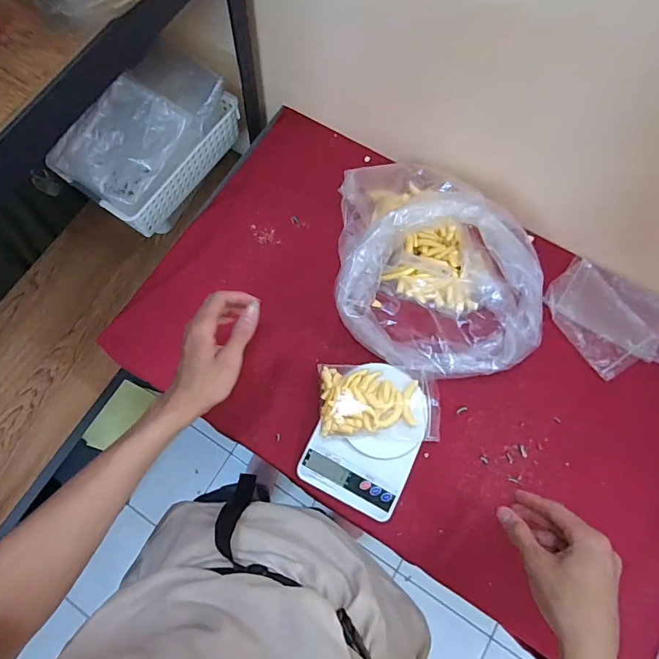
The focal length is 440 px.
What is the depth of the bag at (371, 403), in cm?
56.0
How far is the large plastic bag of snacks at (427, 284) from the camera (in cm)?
58.3
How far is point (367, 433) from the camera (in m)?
0.553
